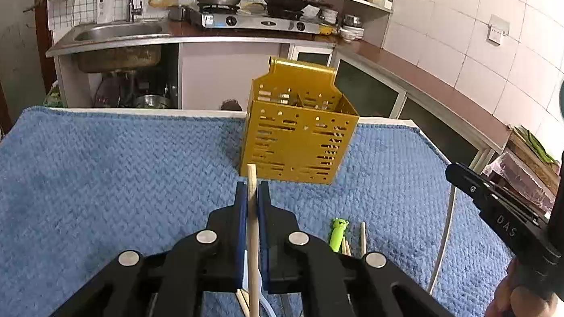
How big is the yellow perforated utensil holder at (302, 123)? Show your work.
Physical size ≈ 18.5 cm
Edge pixels: (292, 181), (311, 63)
Size in pixels = √((311 - 292)² + (181 - 63)²) = 120 px
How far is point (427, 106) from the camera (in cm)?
91.8
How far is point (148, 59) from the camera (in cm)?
107.9
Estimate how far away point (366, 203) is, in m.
0.36
